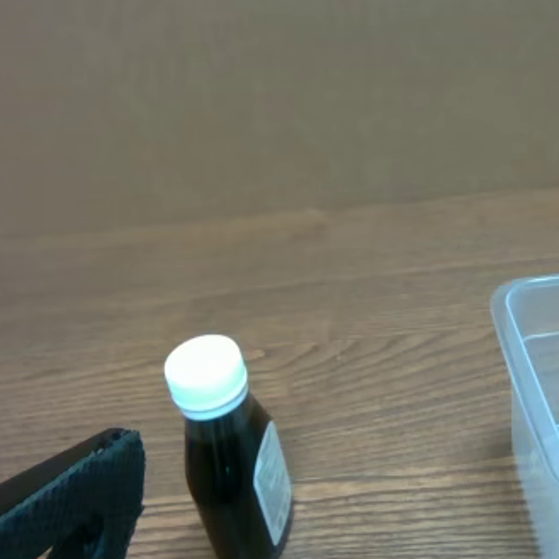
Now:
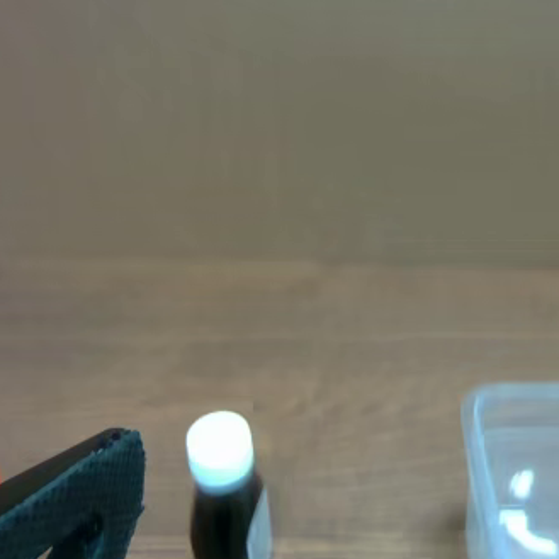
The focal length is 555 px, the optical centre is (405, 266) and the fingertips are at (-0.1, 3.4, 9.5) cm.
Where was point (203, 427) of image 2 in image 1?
[185, 352]
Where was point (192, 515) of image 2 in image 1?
[184, 456]
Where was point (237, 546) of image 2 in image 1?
[243, 489]
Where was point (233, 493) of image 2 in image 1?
[226, 422]
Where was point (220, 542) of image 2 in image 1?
[218, 483]
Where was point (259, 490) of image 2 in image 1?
[260, 421]
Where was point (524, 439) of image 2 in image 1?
out of view
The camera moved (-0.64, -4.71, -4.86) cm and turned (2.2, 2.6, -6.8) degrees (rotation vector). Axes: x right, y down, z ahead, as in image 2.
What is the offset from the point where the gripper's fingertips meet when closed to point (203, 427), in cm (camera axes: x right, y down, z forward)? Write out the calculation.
In image 1: (185, 352)
Lens distortion: small
With the camera's turn undone = (185, 352) rotated by (-2.2, -2.6, 6.8) degrees = (144, 347)
Shift in y = 347 − 427 = -80 px
Pixels from centre = 347 − 266 = 81 px
Depth = (focal length × move down − pixels from centre × move ahead) ÷ shift = (555 × (-4.71) − 81 × (-4.86)) ÷ (-80) = (-2614.05 − (-393.66)) ÷ (-80) = -2220.39 ÷ (-80) = 27.8 cm
Right of the camera = (x − centre x) × depth ÷ focal length = (203 − 405) × 27.8 ÷ 555 = -10.1 cm
Down from the camera = (y − centre y) × depth ÷ focal length = (427 − 266) × 27.8 ÷ 555 = 8.1 cm
Offset = (right, down, depth) − fingertips = (-10.1, 8.1, 27.8) − (-0.1, 3.4, 9.5) = (-10.0, 4.7, 18.3) cm
Is that point where the fingertips would close? no
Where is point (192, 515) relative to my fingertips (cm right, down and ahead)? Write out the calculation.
In image 1: (184, 456)
Lens distortion: small
With the camera's turn undone = (184, 456) rotated by (-2.2, -2.6, 6.8) degrees = (128, 454)
Shift in x = 128 − 192 = -64 px
Pixels from centre = 128 − 405 = -277 px
Depth = (focal length × move right − pixels from centre × move ahead) ÷ shift = (555 × (-0.64) − (-277) × (-4.86)) ÷ (-64) = (-355.2 − 1346.22) ÷ (-64) = -1701.42 ÷ (-64) = 26.6 cm
Right of the camera ≈ -10.3 cm
Down from the camera ≈ 12.1 cm
Offset = (right, down, depth) − fingertips = (-10.3, 12.1, 26.6) − (-0.1, 3.4, 9.5) = (-10.2, 8.7, 17.1) cm
Is that point where the fingertips would close? no
